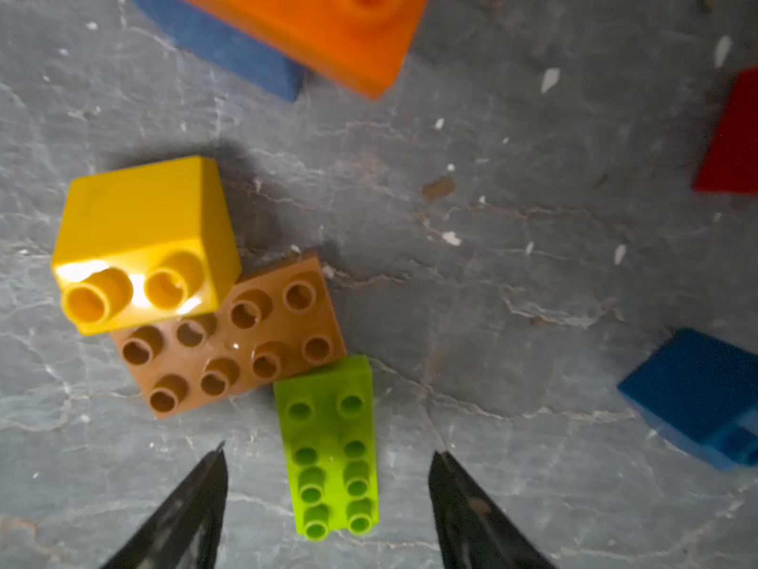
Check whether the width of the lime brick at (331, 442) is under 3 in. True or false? True
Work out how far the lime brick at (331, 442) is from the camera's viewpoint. 11 cm or so.
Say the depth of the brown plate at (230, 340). I'd say 9 cm.
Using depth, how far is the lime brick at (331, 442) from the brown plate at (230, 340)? ~5 cm
